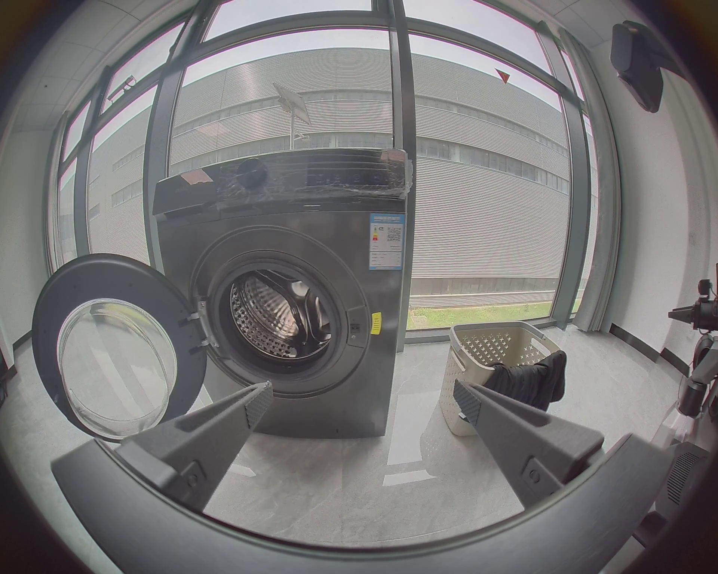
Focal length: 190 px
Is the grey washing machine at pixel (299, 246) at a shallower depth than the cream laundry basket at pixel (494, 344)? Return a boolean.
True

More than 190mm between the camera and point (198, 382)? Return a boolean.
True

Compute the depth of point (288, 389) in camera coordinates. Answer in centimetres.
Roughly 47cm

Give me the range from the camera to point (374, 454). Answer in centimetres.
Roughly 51cm

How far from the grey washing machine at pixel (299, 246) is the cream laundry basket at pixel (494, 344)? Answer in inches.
Roughly 31in

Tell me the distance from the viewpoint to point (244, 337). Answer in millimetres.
Roughly 485mm

